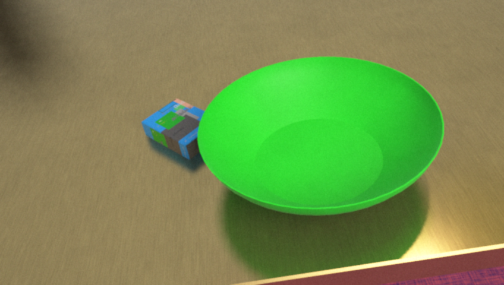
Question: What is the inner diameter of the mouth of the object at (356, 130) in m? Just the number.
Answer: 0.21

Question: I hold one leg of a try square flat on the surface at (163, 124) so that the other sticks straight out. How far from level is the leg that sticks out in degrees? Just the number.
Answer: 90

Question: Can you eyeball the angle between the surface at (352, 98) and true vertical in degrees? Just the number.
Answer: 49

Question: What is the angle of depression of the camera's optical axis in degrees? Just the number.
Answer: 40

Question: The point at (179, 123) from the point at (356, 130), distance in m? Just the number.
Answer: 0.19

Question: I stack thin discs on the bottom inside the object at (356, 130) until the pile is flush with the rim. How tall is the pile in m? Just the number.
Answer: 0.05

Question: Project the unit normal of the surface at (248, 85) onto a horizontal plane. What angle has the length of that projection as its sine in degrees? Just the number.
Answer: 60

